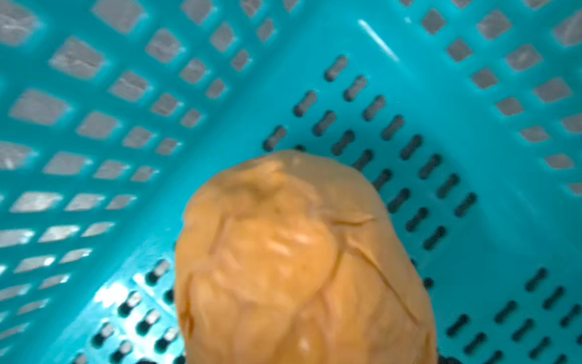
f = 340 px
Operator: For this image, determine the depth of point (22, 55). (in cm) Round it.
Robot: 6 centimeters
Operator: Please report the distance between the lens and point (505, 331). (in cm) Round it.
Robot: 12 centimeters
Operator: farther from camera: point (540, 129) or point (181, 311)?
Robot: point (540, 129)
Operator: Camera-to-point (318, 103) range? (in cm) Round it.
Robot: 11 centimeters
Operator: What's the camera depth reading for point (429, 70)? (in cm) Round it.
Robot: 11 centimeters
